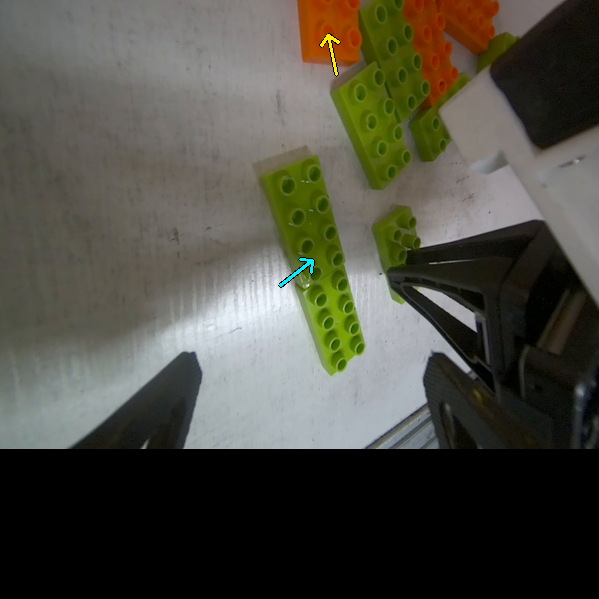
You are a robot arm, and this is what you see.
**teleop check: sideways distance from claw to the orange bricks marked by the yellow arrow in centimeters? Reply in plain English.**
In the left-right direction, the orange bricks marked by the yellow arrow is displaced from the claw by 0.8cm right.

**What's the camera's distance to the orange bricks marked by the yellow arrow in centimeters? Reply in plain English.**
As far as I can tell, the orange bricks marked by the yellow arrow is 12.3cm from the camera.

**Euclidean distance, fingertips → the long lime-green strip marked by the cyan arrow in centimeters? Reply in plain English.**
Right now, the long lime-green strip marked by the cyan arrow is 5.3cm from the gripper tips.

